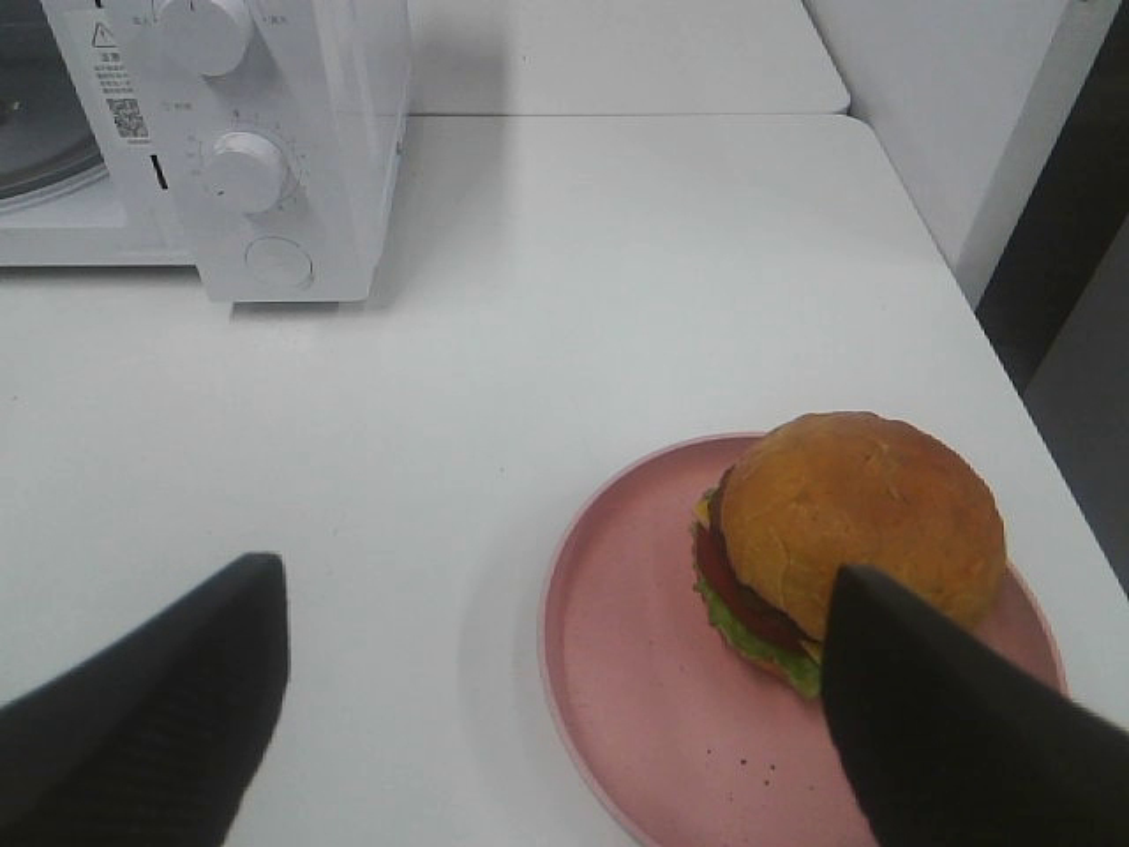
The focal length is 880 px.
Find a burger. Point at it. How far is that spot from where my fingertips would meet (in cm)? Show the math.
Where the fingertips would meet: pixel (566, 621), depth ≈ 12.0 cm
Burger: pixel (847, 532), depth ≈ 30.6 cm
Forward = object depth - fingertip depth = 30.6 - 12.0 = 18.6 cm
Right of the fingertips ≈ 9.8 cm
Down from the fingertips ≈ 1.7 cm
Distance = √(forward² + right² + down²) = √(18.6² + 9.8² + 1.7²) = 21.1 cm
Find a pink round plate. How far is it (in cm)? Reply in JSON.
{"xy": [635, 671], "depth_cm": 36.4}
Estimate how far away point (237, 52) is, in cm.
39.6
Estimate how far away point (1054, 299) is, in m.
1.19
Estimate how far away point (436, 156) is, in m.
0.66
